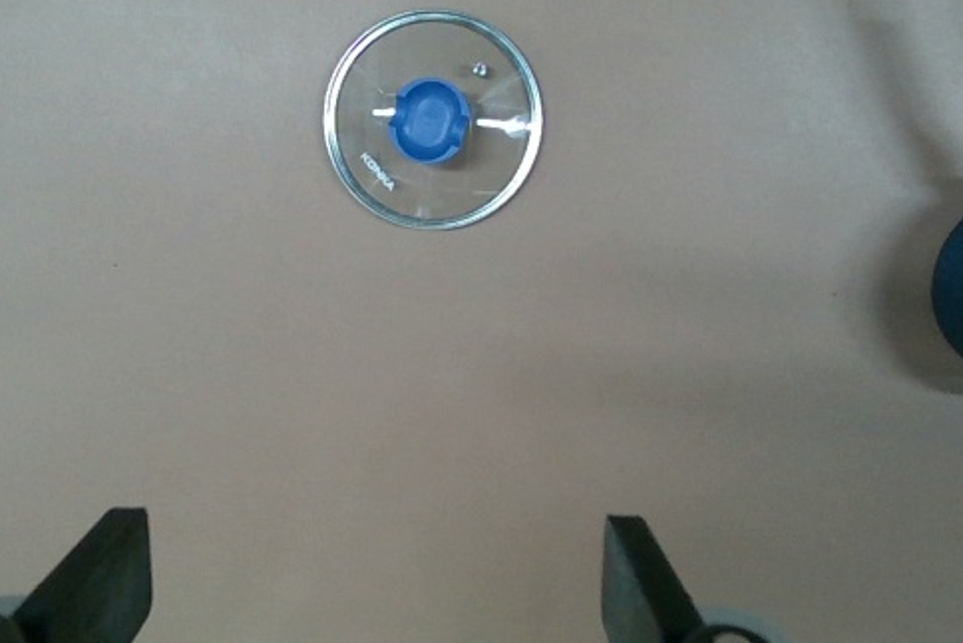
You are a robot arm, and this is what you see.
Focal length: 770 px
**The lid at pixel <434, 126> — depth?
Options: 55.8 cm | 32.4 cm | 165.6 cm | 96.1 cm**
55.8 cm

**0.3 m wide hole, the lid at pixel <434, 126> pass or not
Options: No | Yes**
Yes

